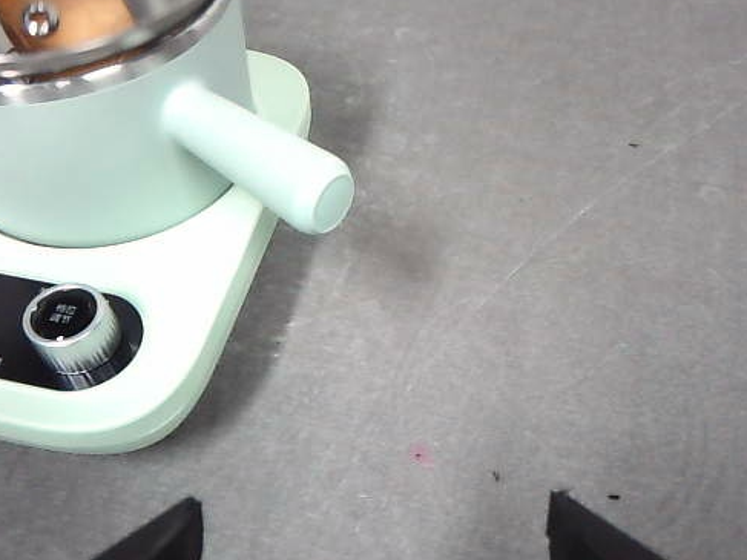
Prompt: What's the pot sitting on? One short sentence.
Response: The pot is sitting on a pale green base with a control knob.

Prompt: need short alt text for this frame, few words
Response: Mint-green electric cooker, partly in view

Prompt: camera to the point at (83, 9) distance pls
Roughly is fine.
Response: 10 inches.

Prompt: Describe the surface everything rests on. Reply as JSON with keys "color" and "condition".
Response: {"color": "grey", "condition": "scuffed, with a few small specks and a pinkish spot"}

